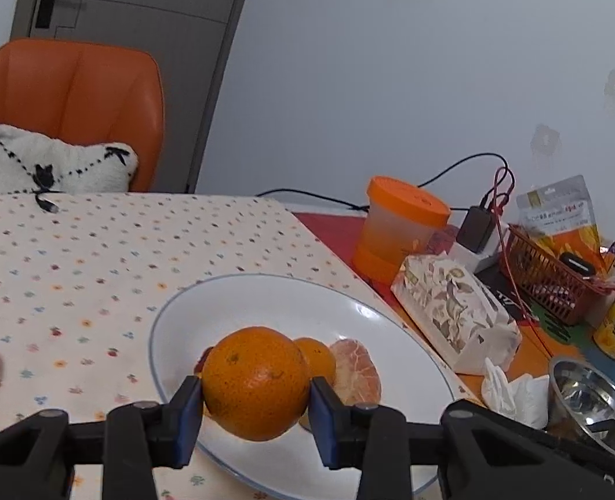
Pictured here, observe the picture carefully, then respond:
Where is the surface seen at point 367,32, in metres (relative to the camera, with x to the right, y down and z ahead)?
(0.179, -0.605, 1.087)

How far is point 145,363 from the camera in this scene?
0.262 meters

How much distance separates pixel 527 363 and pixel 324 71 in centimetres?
104.8

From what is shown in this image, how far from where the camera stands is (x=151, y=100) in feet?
2.519

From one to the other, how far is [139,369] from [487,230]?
1.801ft

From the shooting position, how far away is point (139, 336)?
0.281m

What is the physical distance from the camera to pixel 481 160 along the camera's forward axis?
0.873 meters

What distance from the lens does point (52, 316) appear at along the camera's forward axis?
10.40 inches

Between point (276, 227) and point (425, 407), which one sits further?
point (276, 227)

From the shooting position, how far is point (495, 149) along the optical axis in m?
0.841

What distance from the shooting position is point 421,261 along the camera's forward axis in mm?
449

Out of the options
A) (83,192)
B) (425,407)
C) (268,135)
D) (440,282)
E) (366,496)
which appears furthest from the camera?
(268,135)

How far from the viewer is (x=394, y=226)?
1.550ft

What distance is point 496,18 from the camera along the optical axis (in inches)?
31.30

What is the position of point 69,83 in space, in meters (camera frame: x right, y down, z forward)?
(-0.485, -0.361, 0.758)

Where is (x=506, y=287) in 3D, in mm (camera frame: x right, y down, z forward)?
(324, 56, 647)

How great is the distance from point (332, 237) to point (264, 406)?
438 millimetres

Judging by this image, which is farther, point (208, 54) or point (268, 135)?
point (208, 54)

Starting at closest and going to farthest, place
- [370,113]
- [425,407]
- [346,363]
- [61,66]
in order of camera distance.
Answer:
1. [425,407]
2. [346,363]
3. [61,66]
4. [370,113]

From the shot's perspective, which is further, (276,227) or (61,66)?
(61,66)

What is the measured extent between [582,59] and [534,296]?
0.477 metres

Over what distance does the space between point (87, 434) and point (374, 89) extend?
3.719 ft

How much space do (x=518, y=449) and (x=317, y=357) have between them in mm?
196
